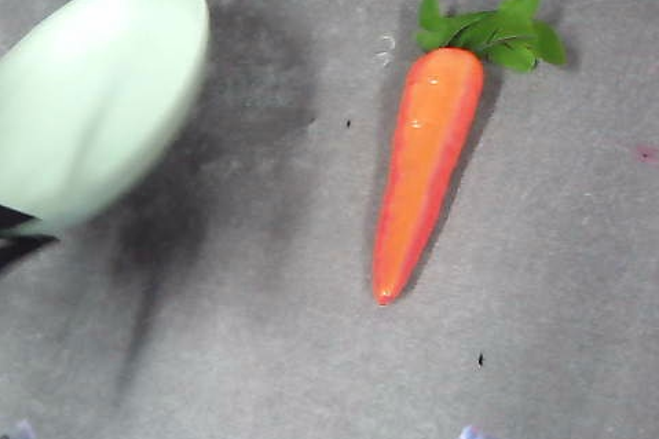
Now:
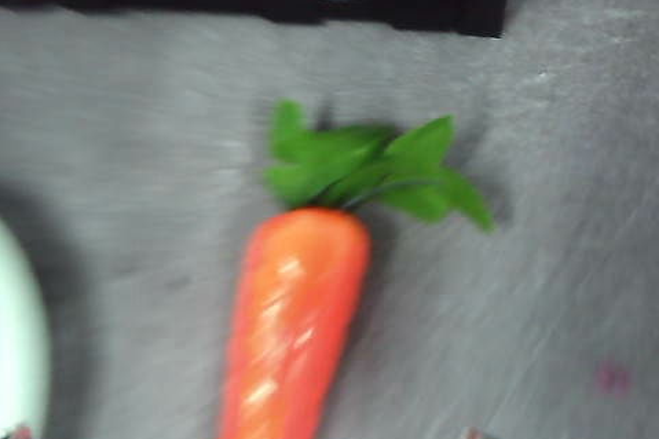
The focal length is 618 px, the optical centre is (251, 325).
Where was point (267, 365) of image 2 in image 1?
[418, 142]
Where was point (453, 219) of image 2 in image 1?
[539, 69]
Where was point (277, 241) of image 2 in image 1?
[426, 68]
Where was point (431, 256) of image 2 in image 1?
[524, 93]
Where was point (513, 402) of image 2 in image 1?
[579, 174]
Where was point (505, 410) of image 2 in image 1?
[574, 179]
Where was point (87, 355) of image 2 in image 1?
[284, 172]
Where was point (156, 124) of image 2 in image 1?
[333, 29]
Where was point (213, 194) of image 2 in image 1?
[373, 68]
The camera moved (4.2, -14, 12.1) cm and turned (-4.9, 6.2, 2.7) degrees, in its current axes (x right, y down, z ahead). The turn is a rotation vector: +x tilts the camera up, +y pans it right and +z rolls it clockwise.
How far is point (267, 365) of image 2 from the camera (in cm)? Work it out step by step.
Same point in image 1: (418, 142)
Lens distortion: small
Corrected for the turn = (418, 142) rotated by (4.9, -6.2, -2.7) degrees = (342, 81)
Shift in y = 81 - 365 = -284 px
Pixels from centre = 81 - 325 = -244 px
Depth = (focal length * move down - pixels from centre * move ahead) / shift = (618 * (-14) - (-244) * 12.1) / (-284) = (-8652 - (-2952.4)) / (-284) = -5699.6 / (-284) = 20.1 cm
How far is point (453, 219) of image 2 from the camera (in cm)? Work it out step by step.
Same point in image 1: (539, 69)
Lens distortion: small
Corrected for the turn = (539, 69) rotated by (4.9, -6.2, -2.7) degrees = (458, 5)
Shift in y = 5 - 219 = -214 px
Pixels from centre = 5 - 325 = -320 px
Depth = (focal length * move down - pixels from centre * move ahead) / shift = (618 * (-14) - (-320) * 12.1) / (-214) = (-8652 - (-3872)) / (-214) = -4780 / (-214) = 22.3 cm
